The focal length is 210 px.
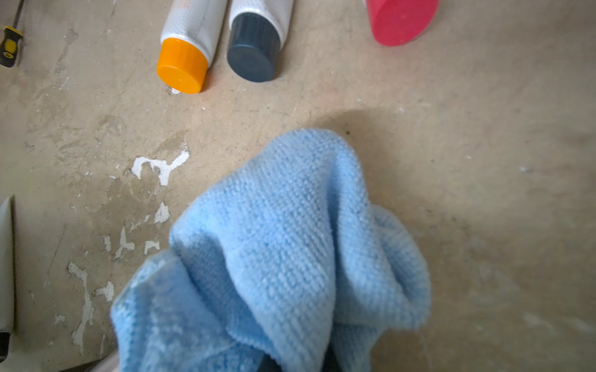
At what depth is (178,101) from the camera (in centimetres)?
16.4

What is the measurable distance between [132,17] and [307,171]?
267mm

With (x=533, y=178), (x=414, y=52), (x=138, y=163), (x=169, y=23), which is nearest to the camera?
(x=533, y=178)

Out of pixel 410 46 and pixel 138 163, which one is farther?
pixel 138 163

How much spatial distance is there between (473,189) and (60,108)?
0.38 m

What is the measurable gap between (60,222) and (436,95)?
317 mm

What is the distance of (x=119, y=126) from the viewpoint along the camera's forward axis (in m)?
0.19

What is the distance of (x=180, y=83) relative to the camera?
0.465ft

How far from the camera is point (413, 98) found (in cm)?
10.2

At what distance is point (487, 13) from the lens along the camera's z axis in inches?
3.77

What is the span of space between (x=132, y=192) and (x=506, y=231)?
232 millimetres

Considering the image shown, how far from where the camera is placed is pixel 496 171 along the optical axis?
86 millimetres

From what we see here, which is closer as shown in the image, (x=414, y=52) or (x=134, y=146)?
(x=414, y=52)

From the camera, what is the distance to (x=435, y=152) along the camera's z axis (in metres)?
0.10

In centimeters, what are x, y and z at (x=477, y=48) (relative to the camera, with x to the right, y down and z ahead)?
(8.3, -5.8, 9.5)

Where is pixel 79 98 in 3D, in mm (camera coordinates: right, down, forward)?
(-232, -87, 222)

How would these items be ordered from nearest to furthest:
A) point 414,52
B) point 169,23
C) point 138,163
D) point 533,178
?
point 533,178, point 414,52, point 169,23, point 138,163

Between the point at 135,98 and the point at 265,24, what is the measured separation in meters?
0.15

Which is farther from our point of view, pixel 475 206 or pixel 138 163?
pixel 138 163

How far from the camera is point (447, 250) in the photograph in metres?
0.09

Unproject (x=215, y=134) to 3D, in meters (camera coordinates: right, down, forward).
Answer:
(-0.056, -0.033, 0.144)

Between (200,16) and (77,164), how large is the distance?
0.19 m

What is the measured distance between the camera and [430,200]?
3.66 inches
